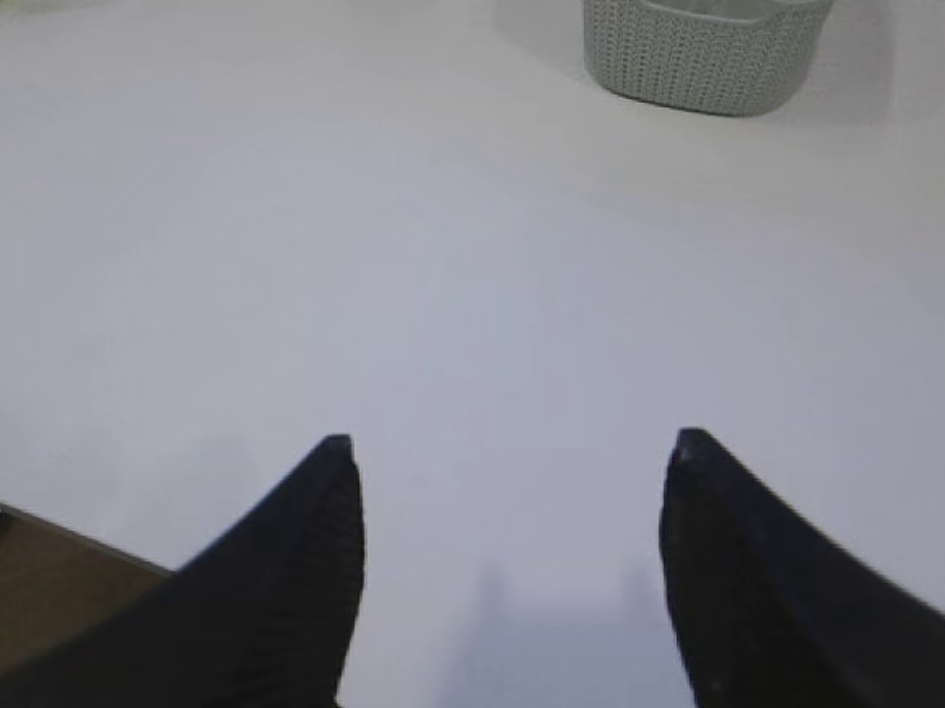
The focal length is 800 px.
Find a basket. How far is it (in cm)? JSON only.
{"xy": [713, 13], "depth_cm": 45.4}
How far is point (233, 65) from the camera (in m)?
0.530
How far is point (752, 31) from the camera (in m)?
0.451
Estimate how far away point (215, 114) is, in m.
0.499
